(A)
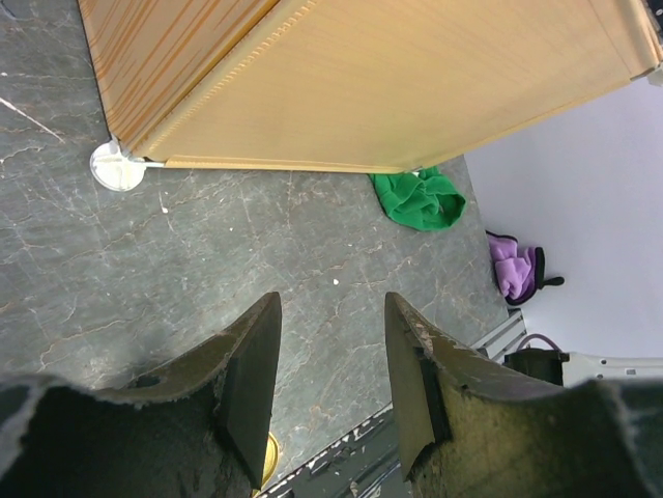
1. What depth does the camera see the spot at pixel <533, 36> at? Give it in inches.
10.0in.
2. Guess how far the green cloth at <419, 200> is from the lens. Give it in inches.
22.2in.
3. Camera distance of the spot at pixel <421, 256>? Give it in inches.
23.4in.
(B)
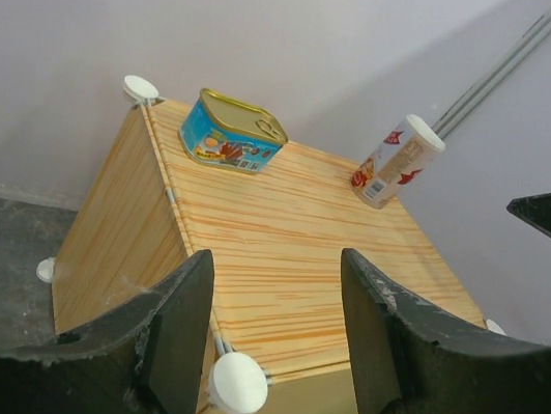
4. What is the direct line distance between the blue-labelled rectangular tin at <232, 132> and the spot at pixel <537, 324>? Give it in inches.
28.0in.
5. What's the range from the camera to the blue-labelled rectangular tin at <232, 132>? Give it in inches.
14.3in.
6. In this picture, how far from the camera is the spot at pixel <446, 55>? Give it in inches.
30.1in.
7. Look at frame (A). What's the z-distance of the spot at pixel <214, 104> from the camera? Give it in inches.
9.3in.
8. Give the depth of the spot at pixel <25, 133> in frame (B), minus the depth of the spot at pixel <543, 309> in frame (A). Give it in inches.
-9.9in.
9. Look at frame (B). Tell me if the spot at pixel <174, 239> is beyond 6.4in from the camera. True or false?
True.
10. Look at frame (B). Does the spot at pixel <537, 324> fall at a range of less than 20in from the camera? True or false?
False.
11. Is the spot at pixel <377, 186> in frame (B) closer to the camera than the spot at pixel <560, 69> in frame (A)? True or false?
False.
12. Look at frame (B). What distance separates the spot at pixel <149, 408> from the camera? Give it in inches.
3.0in.
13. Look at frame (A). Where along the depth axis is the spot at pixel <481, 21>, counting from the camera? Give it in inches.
8.6in.
